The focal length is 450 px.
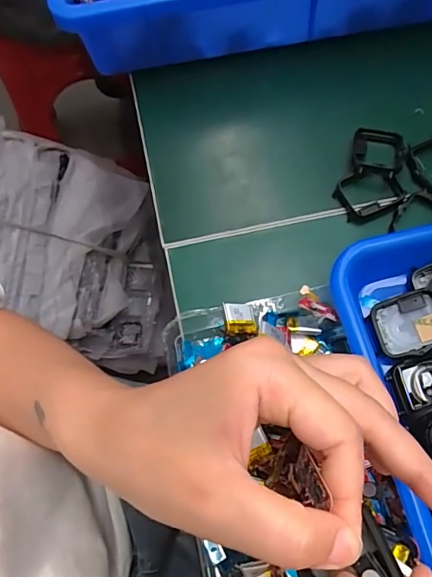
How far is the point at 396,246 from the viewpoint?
0.266m

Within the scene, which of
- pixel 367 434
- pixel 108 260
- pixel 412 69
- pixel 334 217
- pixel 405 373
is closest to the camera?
pixel 367 434

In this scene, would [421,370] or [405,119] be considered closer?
[421,370]

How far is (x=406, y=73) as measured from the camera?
0.365 m

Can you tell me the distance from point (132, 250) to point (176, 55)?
0.545m

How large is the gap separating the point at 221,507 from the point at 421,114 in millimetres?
340

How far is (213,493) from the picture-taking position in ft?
0.437

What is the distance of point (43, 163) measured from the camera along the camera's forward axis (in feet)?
2.603

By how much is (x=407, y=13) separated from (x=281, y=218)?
8.19 inches

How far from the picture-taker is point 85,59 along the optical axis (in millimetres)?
984

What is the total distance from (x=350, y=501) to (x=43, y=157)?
78.4cm

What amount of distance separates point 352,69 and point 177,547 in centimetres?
43.2

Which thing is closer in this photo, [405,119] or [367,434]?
[367,434]

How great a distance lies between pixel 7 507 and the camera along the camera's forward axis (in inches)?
8.91

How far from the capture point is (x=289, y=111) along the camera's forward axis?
38.6 cm

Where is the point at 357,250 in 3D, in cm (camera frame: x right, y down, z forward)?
(8.7, -2.1, 26.4)

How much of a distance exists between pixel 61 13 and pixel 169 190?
13.0cm

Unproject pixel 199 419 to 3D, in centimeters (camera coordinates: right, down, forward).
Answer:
(-0.5, 4.5, 15.0)

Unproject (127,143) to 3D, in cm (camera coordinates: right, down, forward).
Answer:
(-24.2, -40.9, 141.3)

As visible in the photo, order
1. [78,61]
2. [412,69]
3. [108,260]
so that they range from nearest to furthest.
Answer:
[412,69]
[108,260]
[78,61]

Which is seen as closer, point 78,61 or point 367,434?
point 367,434

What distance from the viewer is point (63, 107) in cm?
134.8

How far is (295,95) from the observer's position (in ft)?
1.274
